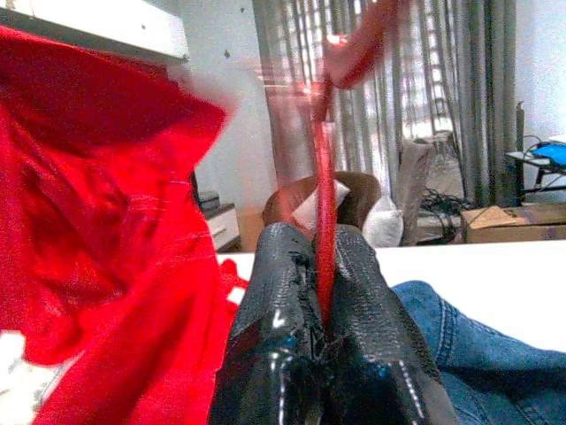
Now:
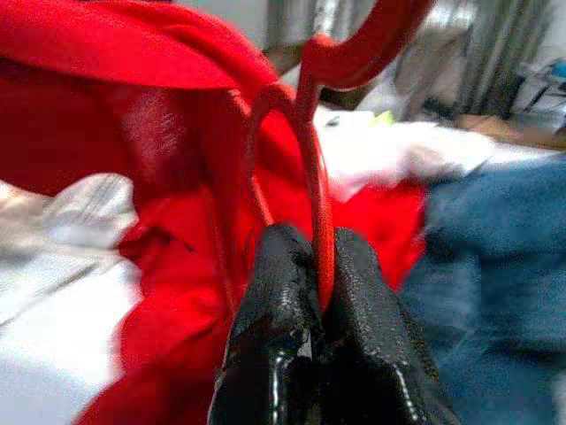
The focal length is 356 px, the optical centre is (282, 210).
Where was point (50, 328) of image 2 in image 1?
out of view
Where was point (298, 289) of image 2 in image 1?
on the gripper
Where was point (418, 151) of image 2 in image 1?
hidden
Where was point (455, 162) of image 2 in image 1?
hidden
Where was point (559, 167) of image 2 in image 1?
hidden
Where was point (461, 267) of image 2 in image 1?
hidden
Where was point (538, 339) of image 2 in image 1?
out of view
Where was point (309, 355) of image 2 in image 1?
on the gripper
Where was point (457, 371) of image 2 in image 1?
out of view
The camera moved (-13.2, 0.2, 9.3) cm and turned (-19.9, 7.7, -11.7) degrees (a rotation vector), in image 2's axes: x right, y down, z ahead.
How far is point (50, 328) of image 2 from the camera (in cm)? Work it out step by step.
In image 1: out of view, so can't triangulate
Depth ≈ 21.8 cm
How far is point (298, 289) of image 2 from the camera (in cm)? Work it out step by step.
In image 1: it moves with the camera, so can't triangulate
Depth ≈ 6.4 cm
